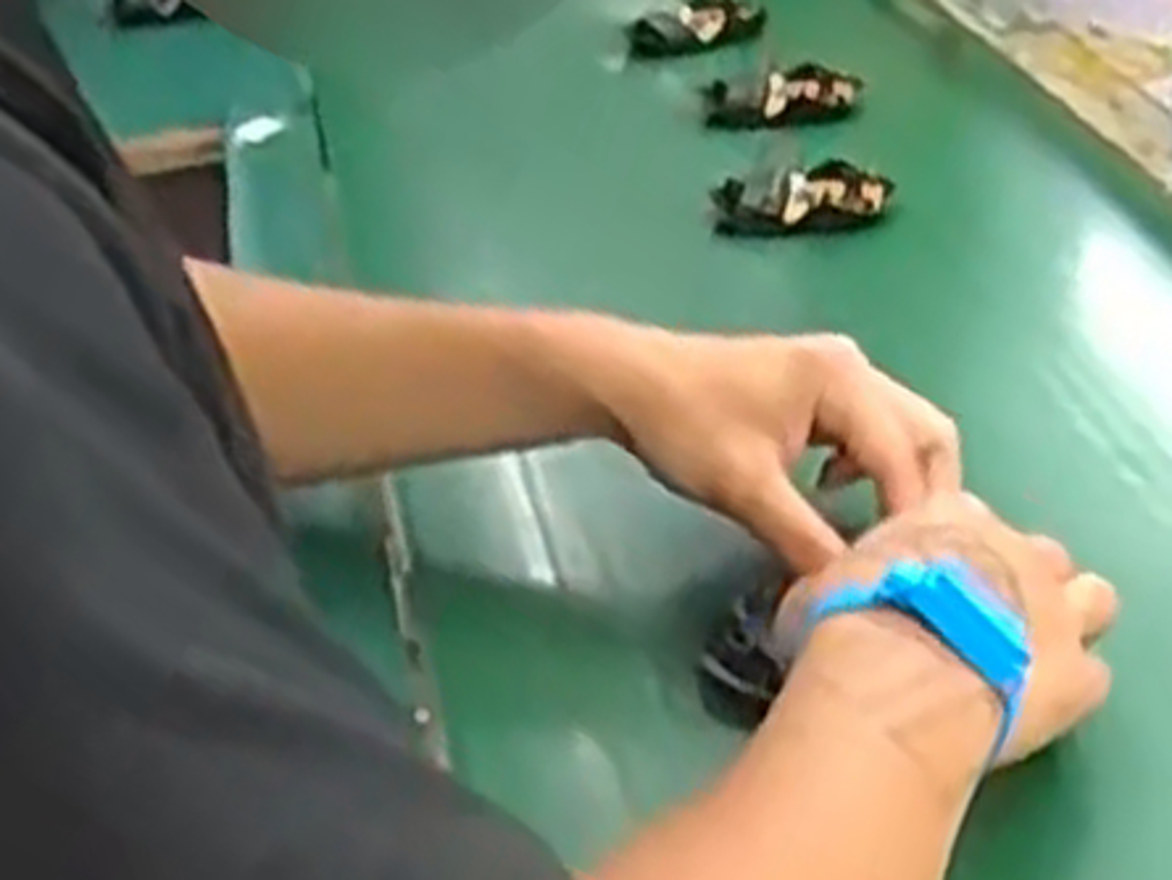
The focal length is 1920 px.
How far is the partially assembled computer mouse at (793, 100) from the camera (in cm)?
112.5
